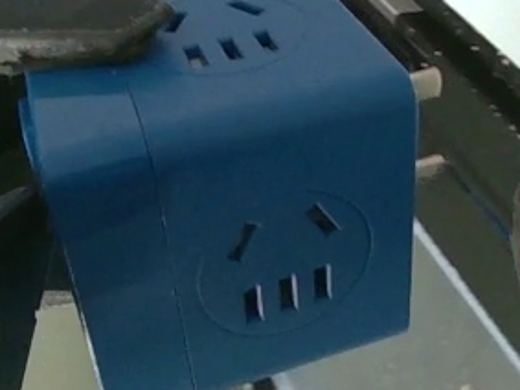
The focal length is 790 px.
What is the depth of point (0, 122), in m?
0.213
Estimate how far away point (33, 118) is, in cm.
12.4
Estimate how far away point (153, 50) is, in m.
0.136
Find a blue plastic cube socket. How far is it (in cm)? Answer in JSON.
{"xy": [226, 151], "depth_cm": 11.9}
